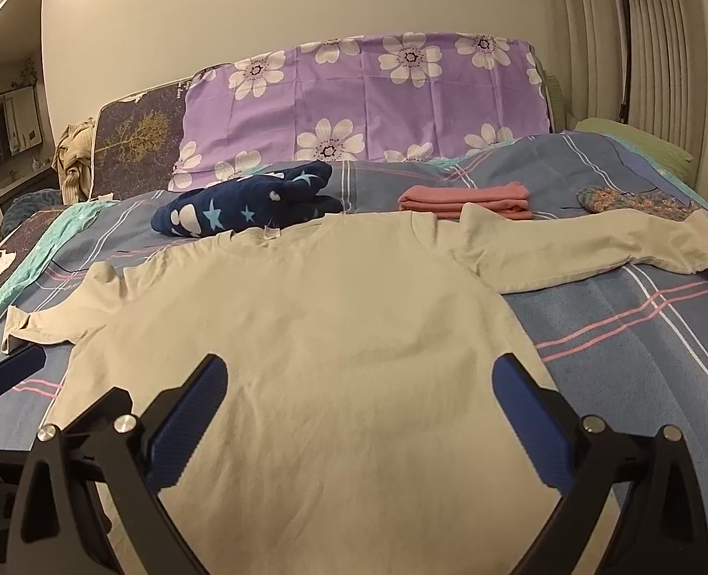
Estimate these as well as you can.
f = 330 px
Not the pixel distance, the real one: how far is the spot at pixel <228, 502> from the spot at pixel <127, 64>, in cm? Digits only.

175.8

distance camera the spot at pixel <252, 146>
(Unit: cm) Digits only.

103.3

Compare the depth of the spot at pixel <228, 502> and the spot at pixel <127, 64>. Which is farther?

spot at pixel <127, 64>

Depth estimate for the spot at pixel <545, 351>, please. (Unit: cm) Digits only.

22.2

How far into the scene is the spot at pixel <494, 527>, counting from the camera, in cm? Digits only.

12.8

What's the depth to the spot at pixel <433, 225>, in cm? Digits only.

40.1

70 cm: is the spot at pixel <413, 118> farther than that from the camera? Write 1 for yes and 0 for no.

1

